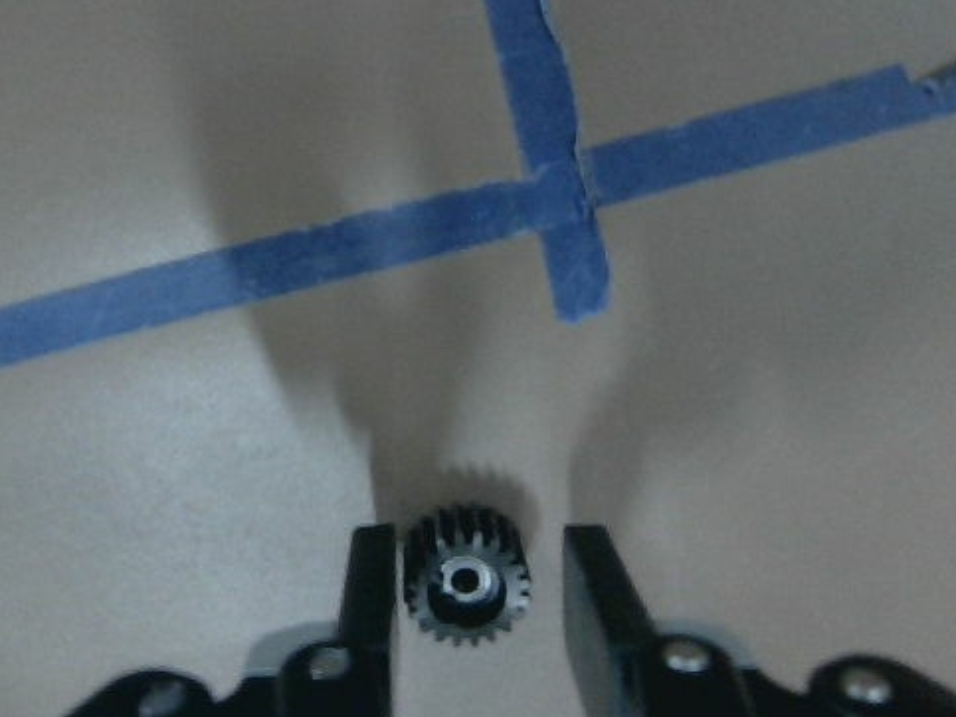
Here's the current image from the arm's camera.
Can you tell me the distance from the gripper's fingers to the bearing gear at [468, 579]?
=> The separation between the fingertips and the bearing gear at [468, 579] measures 0.2 cm.
